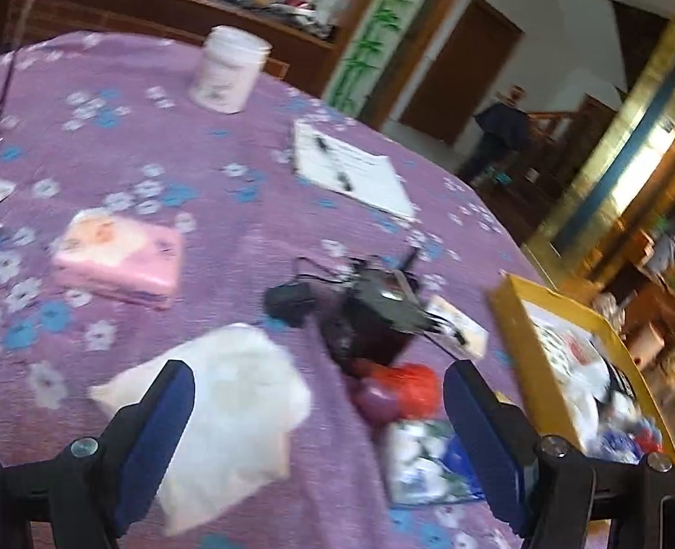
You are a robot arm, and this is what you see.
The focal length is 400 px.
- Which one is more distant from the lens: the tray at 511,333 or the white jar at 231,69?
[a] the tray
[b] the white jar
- b
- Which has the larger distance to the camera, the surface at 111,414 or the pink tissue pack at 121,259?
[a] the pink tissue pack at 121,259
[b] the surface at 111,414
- a
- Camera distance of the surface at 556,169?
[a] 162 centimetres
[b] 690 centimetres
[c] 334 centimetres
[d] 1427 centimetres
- c
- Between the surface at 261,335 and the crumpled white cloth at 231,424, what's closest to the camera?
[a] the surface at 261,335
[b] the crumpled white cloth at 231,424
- b
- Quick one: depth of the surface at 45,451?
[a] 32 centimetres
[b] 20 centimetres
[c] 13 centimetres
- c
